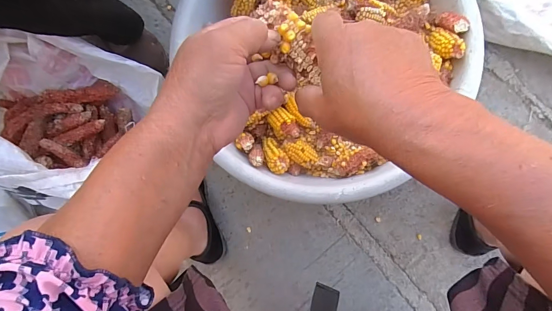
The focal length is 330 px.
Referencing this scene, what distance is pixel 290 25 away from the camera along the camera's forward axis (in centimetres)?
25.2

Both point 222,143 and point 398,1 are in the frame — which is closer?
point 222,143

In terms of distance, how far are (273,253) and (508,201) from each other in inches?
21.62

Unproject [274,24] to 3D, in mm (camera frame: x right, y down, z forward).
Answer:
(-1, -102, 256)

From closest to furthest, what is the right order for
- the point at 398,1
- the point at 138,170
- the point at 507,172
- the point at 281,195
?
the point at 507,172 → the point at 138,170 → the point at 281,195 → the point at 398,1

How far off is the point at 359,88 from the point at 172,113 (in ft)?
0.388

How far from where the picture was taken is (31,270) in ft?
0.542

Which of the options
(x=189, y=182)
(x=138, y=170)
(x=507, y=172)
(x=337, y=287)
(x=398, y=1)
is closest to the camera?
(x=507, y=172)

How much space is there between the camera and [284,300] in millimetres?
661

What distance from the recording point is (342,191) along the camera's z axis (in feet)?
1.652

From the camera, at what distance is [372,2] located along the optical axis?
53.0cm

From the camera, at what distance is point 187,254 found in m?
0.530

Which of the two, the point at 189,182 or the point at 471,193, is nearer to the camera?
the point at 471,193

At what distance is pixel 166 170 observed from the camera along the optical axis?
0.685 ft

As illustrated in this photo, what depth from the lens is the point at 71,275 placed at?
18.2 cm

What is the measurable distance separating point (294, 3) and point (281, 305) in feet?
1.904

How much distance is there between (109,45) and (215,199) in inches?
16.05

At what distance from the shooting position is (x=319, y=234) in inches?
26.16

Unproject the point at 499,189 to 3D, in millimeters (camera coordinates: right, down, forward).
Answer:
(117, 18, 172)

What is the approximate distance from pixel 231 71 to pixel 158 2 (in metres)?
0.663

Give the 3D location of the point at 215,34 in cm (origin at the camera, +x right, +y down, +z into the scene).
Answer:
(-3.9, -7.9, 21.3)

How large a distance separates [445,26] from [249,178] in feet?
1.288

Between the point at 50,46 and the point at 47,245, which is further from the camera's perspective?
the point at 50,46
